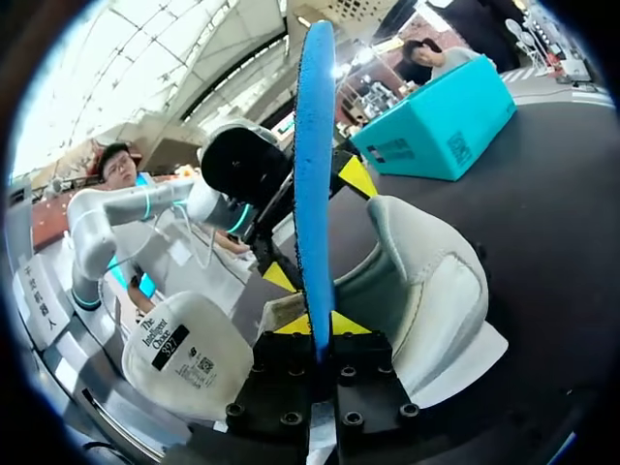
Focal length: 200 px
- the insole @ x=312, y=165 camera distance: 2.2 inches
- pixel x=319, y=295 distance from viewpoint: 2.8 inches
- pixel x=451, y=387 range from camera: 3.4 inches
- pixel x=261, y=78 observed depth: 186.2 inches
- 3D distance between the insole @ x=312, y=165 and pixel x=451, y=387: 5.9 inches
